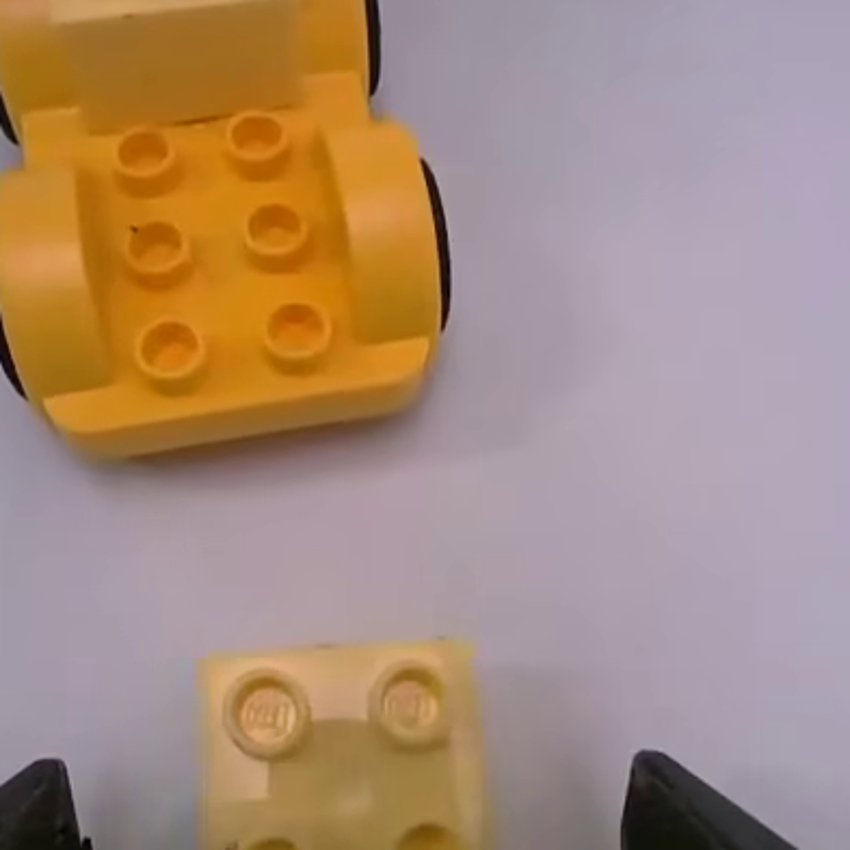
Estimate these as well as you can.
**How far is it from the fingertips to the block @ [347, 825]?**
0.3 inches

